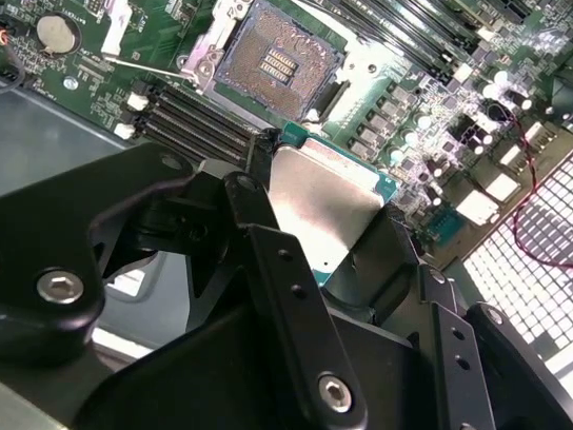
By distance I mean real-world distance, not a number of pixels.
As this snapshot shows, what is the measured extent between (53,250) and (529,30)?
26.7 centimetres

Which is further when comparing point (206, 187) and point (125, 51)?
point (125, 51)

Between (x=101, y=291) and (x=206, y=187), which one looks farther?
(x=206, y=187)

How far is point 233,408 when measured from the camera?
0.06m

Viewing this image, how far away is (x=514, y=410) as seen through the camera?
0.316 ft

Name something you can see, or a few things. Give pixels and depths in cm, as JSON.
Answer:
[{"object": "cpu", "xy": [324, 198], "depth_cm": 14.7}, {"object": "thin metal lever", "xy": [151, 66], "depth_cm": 24.2}]

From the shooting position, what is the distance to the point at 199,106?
0.25 meters

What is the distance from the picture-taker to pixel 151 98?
0.799 ft

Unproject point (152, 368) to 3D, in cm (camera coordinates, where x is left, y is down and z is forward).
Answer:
(2.0, 2.3, 6.4)

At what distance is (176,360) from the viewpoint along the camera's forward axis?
66mm

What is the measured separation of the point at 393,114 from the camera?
0.831ft

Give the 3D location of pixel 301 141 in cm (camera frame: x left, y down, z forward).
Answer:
(-0.5, -2.5, 14.0)

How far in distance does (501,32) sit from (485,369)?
0.21 m

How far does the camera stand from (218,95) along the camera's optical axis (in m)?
0.25

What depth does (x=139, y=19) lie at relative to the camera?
0.23 meters

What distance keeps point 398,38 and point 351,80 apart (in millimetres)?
35

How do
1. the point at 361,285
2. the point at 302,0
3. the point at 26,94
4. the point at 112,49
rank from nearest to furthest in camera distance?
1. the point at 361,285
2. the point at 112,49
3. the point at 302,0
4. the point at 26,94

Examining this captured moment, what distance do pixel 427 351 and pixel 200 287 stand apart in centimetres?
5.7
